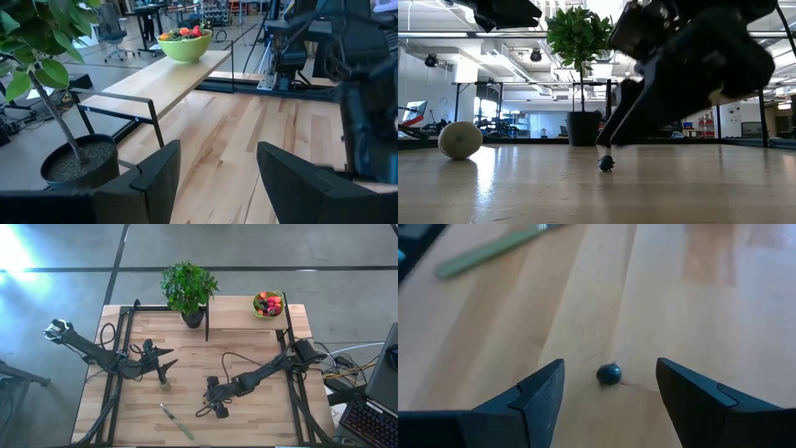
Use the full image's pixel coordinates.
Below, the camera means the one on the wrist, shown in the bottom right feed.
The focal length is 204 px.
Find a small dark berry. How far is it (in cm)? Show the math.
Location: (609, 373)
Edge pixels: (596, 376), (621, 372)
Size in pixels = √((621 − 596)² + (376 − 372)²) = 25 px
Real size ≈ 1.6 cm
Distance = focal length × real size ÷ size in pixels = 204 × 1.6 ÷ 25 = 13.1 cm
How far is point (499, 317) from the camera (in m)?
0.154
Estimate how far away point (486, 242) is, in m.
0.191
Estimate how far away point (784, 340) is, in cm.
13.6
